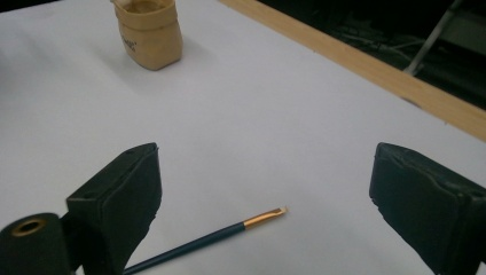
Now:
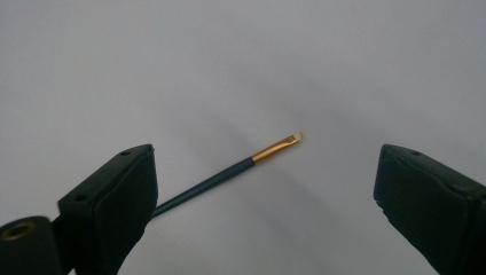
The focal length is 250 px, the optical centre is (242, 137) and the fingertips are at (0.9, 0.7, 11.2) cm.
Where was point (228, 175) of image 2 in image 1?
[220, 236]
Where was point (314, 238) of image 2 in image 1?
out of view
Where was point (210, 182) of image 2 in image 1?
[203, 240]
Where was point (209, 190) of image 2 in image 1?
[199, 250]
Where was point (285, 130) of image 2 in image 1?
[273, 203]
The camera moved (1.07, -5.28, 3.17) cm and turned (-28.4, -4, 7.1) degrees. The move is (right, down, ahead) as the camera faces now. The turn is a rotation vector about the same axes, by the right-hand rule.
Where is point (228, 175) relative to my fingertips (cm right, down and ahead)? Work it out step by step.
In image 1: (220, 236)
Lens distortion: small
Corrected for the turn = (220, 236) rotated by (28.4, 4, -7.1) degrees = (243, 108)
Disparity in y = 108 − 175 = -67 px
Pixels from centre = 108 − 137 = -29 px
Depth = (focal length × move down − pixels from centre × move ahead) ÷ disparity = (250 × (-5.28) − (-29) × 3.17) ÷ (-67) = (-1320 − (-91.93)) ÷ (-67) = -1228.07 ÷ (-67) = 18.3 cm
Right of the camera = (x − centre x) × depth ÷ focal length = (228 − 242) × 18.3 ÷ 250 = -1.0 cm
Down from the camera = (y − centre y) × depth ÷ focal length = (175 − 137) × 18.3 ÷ 250 = 2.8 cm
From the fingertips = (right, down, depth) − fingertips = (-1.0, 2.8, 18.3) − (0.9, 0.7, 11.2) = (-1.9, 2.1, 7.1) cm
If I closed now, would that point be between the fingertips? no
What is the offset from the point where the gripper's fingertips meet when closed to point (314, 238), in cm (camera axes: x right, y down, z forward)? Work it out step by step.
In image 1: out of view, so can't triangulate
Depth ≈ 17.6 cm
Right of the camera = (x − centre x) × depth ÷ focal length = (314 − 242) × 17.6 ÷ 250 = 5.1 cm
Down from the camera = (y − centre y) × depth ÷ focal length = (238 − 137) × 17.6 ÷ 250 = 7.1 cm
From the fingertips = (right, down, depth) − fingertips = (5.1, 7.1, 17.6) − (0.9, 0.7, 11.2) = (4.2, 6.4, 6.4) cm
If I closed now, would that point be between the fingertips? no
